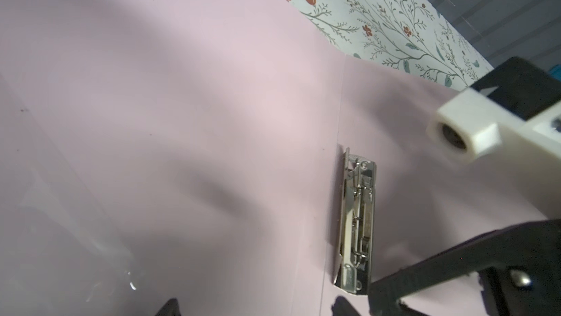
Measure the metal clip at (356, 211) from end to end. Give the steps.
Real size: about 9.7 cm
Edge pixels: (350, 293), (361, 157)
Size in pixels = sqrt((361 - 350)^2 + (293 - 157)^2) = 136 px
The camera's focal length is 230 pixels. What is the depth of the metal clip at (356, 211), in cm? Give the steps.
Depth = focal length * real size / size in pixels = 230 * 9.7 / 136 = 16.4 cm
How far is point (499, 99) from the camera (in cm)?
12.0
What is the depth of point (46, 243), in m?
0.100
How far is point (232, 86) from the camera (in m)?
0.158
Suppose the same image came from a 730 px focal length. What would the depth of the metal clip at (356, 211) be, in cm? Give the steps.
Depth = focal length * real size / size in pixels = 730 * 9.7 / 136 = 52.1 cm
